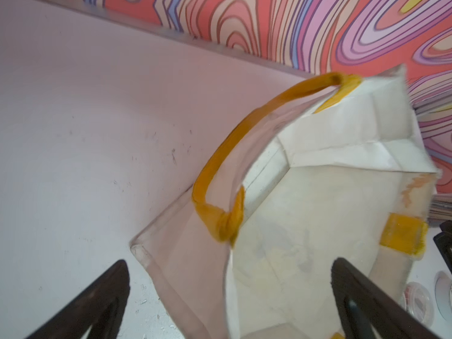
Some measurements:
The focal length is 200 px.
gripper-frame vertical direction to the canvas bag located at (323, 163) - Down.
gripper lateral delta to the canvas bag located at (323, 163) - Right: 15.5 cm.
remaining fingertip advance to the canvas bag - 22.9 cm.
